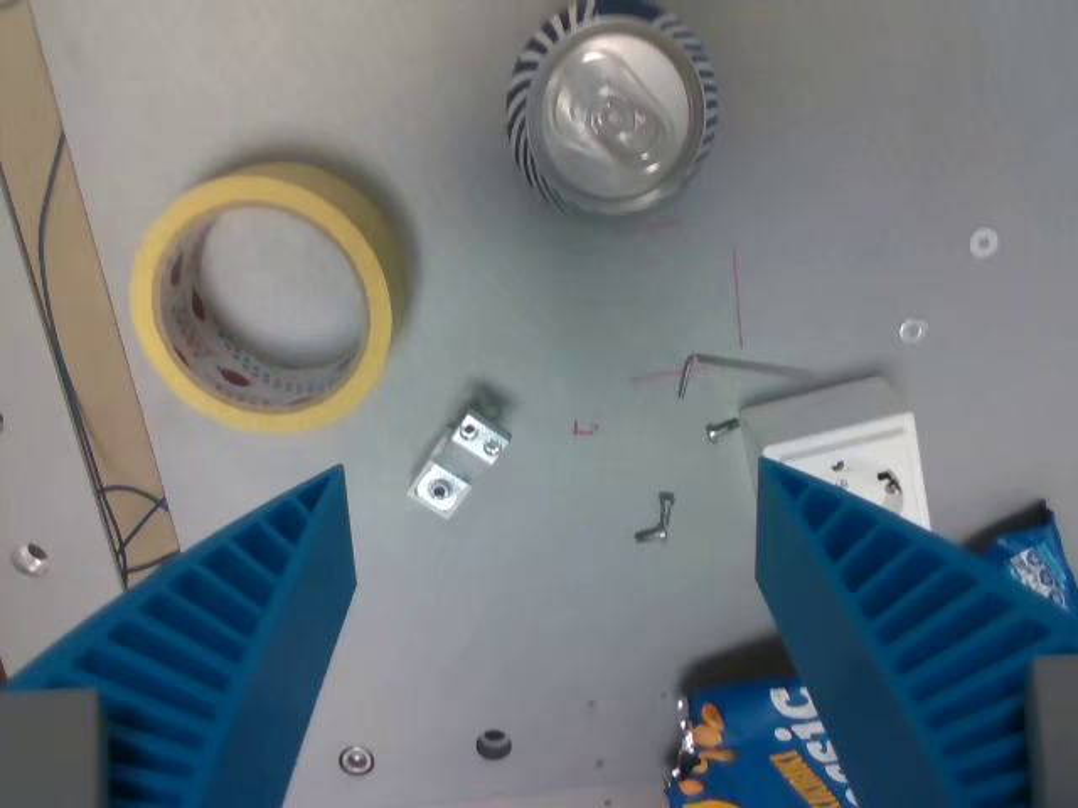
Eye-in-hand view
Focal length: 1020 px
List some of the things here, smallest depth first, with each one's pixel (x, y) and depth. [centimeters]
1. aluminum soda can: [613, 105]; 30.2 cm
2. yellow tape roll: [196, 356]; 41.1 cm
3. white electrical socket: [859, 438]; 41.4 cm
4. small metal bracket: [472, 445]; 43.0 cm
5. white plastic washer: [984, 243]; 43.2 cm
6. white plastic washer: [913, 330]; 44.5 cm
7. metal screw: [440, 489]; 44.7 cm
8. blue snack bag: [1035, 558]; 46.0 cm
9. blue snack bag: [752, 744]; 46.7 cm
10. metal screw: [354, 760]; 52.1 cm

